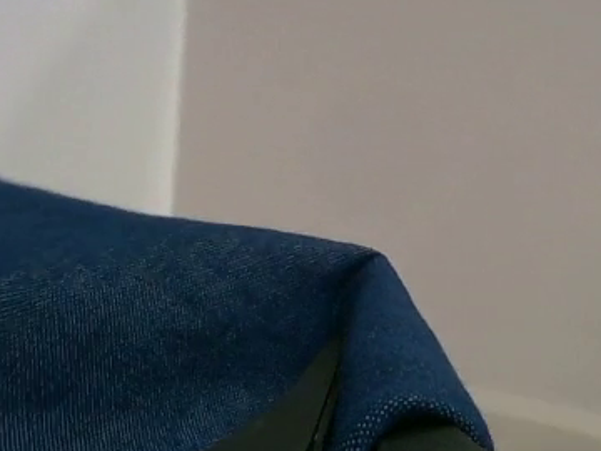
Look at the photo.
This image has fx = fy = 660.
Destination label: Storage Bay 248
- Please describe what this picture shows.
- The picture shows a close view of a folded or draped piece of dark blue textured material in front of plain, pale surfaces.
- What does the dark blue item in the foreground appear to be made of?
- It appears to be made of woven fabric.
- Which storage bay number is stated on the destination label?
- Bay 248
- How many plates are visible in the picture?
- None are visible.
- If I'm looking through this camera, how far away is the surface at <42, 319>? Reply in plain English.
- The distance from the camera to the surface at <42, 319> is 7 inches.
